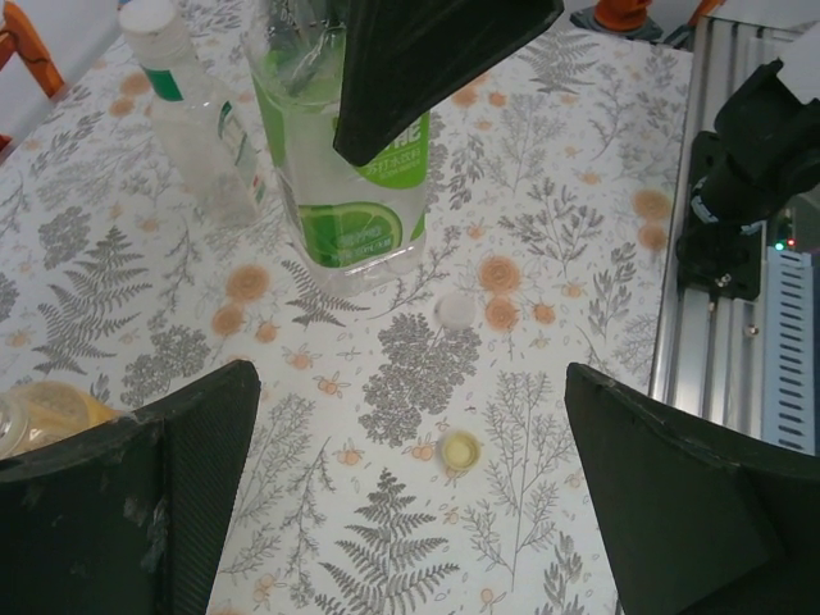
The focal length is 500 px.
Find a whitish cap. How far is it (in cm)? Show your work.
Position in the image: (454, 309)
Opposite edges: (434, 310), (477, 310)
Span in the image = 477 - 434 = 43 px
True span: about 3.8 cm
Depth = focal length * true span / span in the image = 500 * 3.8 / 43 = 44.2 cm
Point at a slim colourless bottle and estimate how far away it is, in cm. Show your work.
Position in the image: (192, 115)
Opposite edges: (156, 132), (229, 91)
Span in the image = sqrt((229 - 156)^2 + (132 - 91)^2) = 84 px
True span: about 6.8 cm
Depth = focal length * true span / span in the image = 500 * 6.8 / 84 = 40.5 cm
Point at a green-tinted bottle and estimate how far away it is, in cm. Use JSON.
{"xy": [340, 167], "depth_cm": 17.8}
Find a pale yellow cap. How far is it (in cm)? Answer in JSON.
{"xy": [459, 450], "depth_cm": 40.3}
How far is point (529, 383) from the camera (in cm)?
42.7
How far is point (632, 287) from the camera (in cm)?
46.7
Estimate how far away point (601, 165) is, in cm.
53.3
